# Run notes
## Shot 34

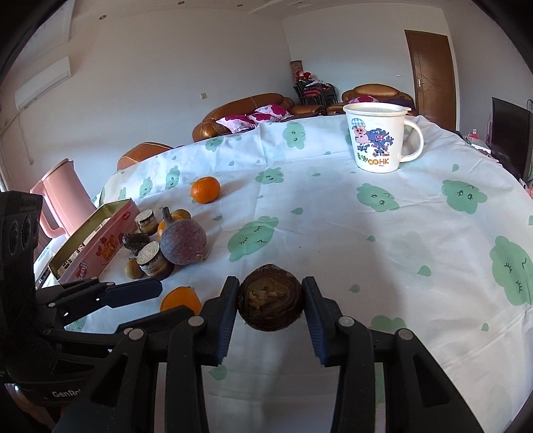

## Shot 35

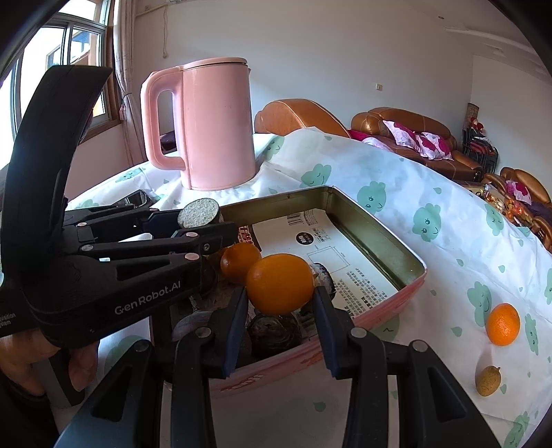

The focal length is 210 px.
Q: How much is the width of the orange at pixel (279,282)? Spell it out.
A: four centimetres
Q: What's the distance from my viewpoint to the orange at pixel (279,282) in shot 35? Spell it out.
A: eleven centimetres
